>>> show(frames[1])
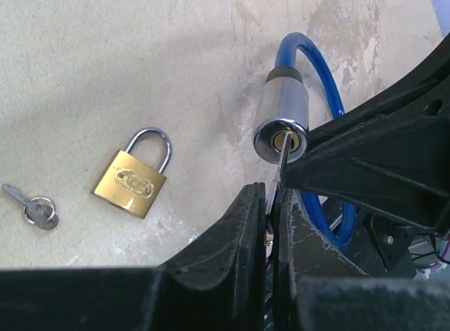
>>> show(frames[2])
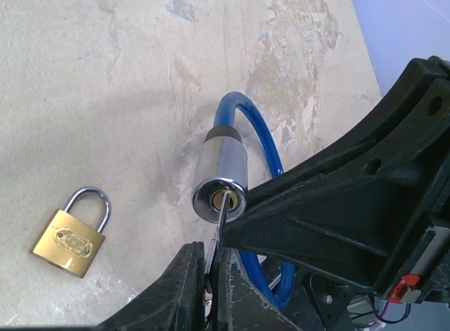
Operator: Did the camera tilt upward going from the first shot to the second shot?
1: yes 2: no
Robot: 1
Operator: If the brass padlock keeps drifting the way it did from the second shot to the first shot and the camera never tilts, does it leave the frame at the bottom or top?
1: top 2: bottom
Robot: 1
